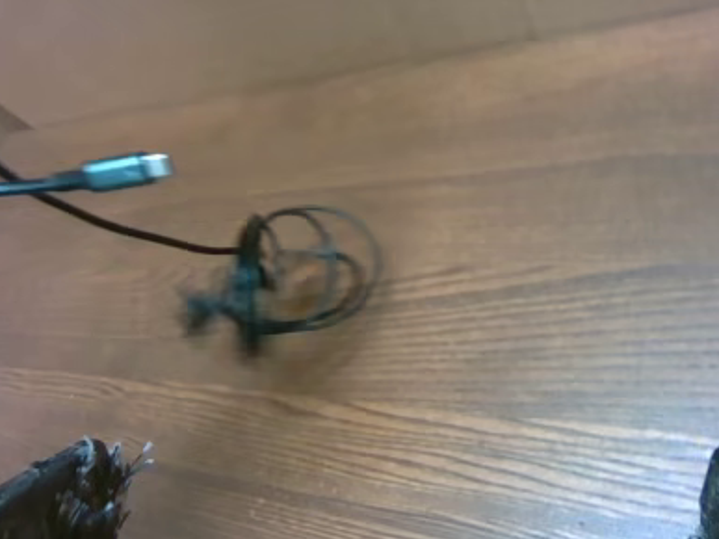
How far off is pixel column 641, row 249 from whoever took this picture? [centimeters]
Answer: 42.5 cm
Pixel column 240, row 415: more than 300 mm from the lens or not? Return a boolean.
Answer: true
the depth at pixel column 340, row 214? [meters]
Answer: 0.589 m
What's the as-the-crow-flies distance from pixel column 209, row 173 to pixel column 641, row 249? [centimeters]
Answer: 49.2 cm
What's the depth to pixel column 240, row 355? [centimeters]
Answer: 56.2 cm
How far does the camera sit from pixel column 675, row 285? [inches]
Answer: 15.8 in
